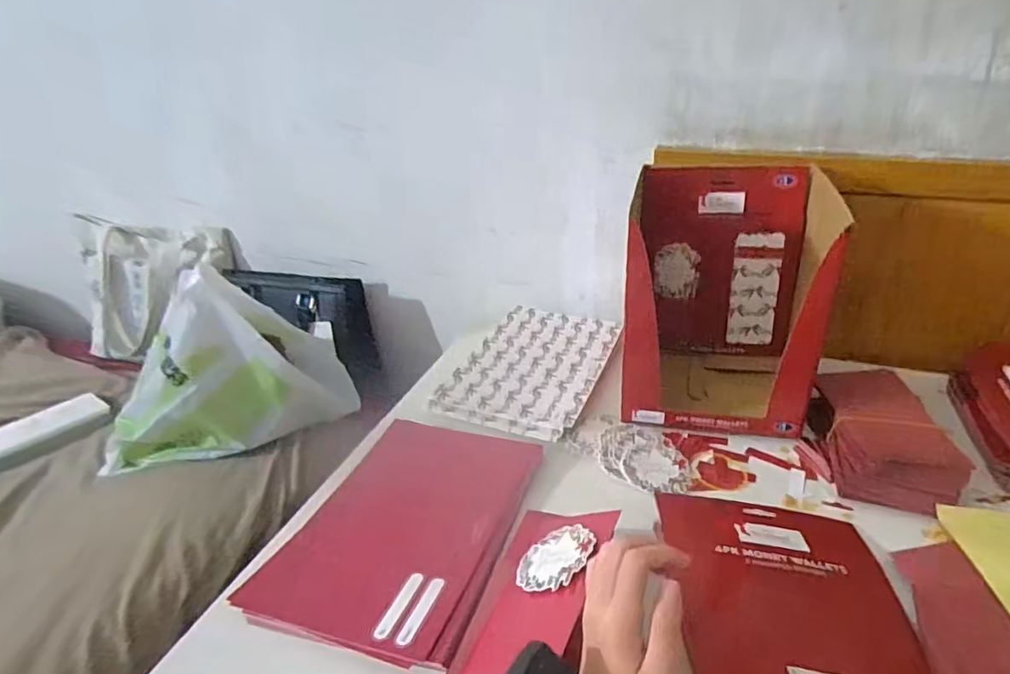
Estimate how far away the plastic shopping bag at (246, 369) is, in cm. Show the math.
Edge pixels: (122, 407), (360, 407)
Actual span: about 32.5 cm
Apparent span = 360 - 122 = 238 px
Focal length: about 580 px
Depth = focal length * actual span / apparent span = 580 * 32.5 / 238 = 79.2 cm
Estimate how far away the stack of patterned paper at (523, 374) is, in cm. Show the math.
Edge pixels: (429, 408), (620, 327)
Actual span: about 27.4 cm
Apparent span = sqrt((620 - 429)^2 + (408 - 327)^2) = 207 px
Depth = focal length * actual span / apparent span = 580 * 27.4 / 207 = 76.8 cm
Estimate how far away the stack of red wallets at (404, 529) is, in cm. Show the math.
Edge pixels: (432, 425), (332, 644)
Actual span: about 22.7 cm
Apparent span = sqrt((432 - 332)^2 + (644 - 425)^2) = 241 px
Depth = focal length * actual span / apparent span = 580 * 22.7 / 241 = 54.6 cm
